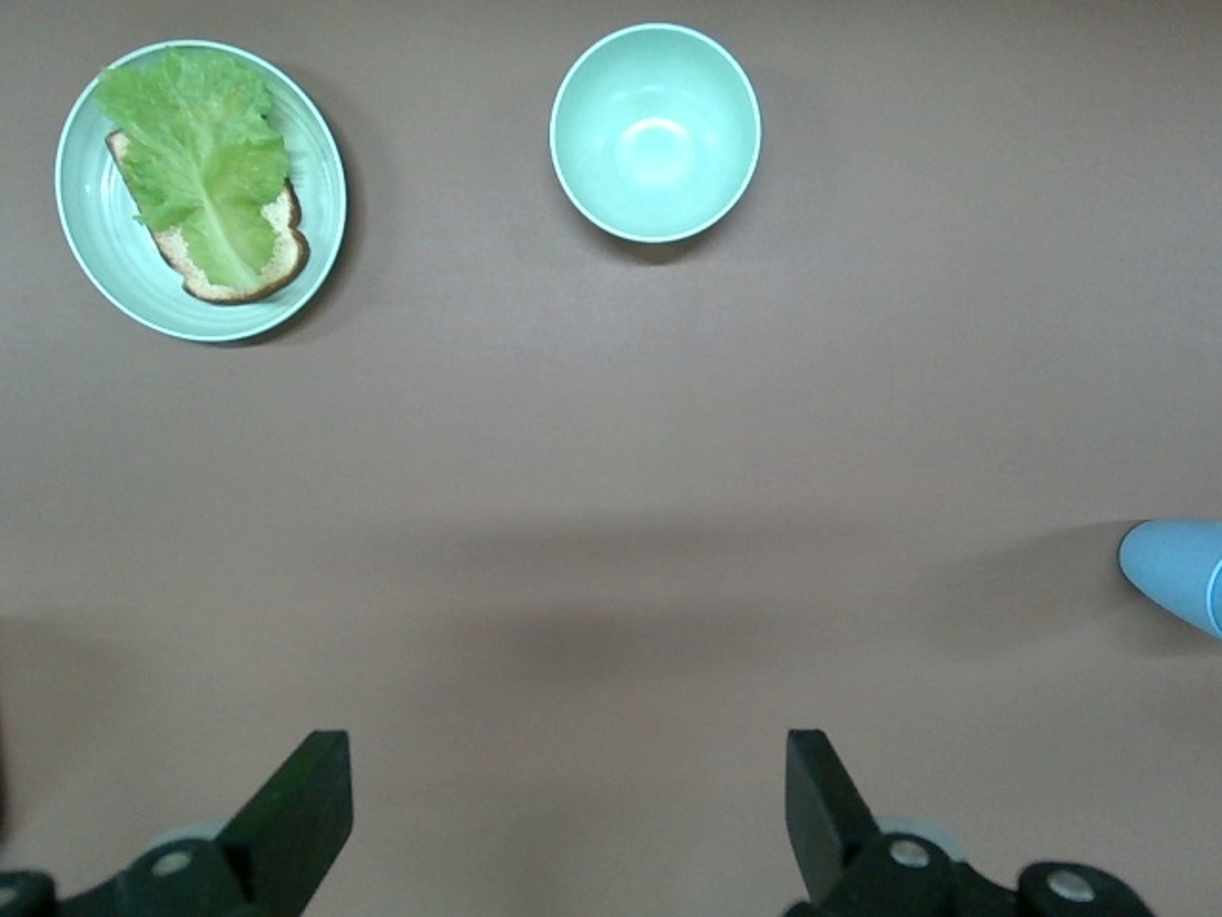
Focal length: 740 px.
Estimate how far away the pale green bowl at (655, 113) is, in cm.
47.9
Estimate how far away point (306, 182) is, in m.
0.520
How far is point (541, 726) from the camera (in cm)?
57.9
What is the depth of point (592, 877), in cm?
59.6
